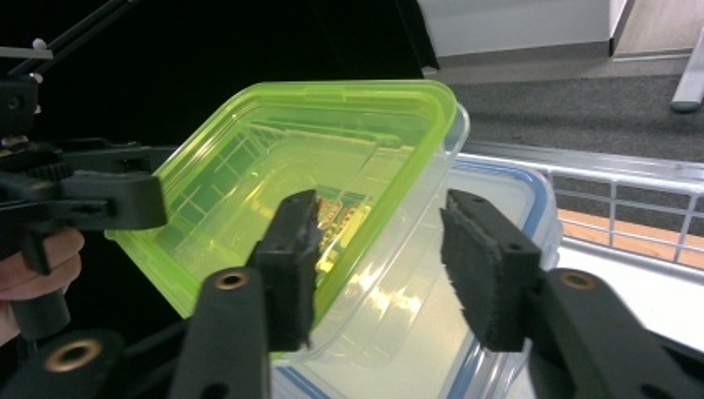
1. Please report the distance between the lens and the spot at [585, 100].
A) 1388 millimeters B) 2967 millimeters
A)
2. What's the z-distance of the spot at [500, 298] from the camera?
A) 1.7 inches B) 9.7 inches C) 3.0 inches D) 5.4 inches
C)
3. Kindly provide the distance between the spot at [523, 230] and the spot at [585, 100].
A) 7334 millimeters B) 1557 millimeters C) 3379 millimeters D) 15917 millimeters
B)
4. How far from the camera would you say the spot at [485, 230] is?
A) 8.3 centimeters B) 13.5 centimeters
A)
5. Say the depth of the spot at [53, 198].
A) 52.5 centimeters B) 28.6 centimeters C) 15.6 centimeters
C)
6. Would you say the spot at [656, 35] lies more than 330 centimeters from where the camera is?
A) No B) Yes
A)
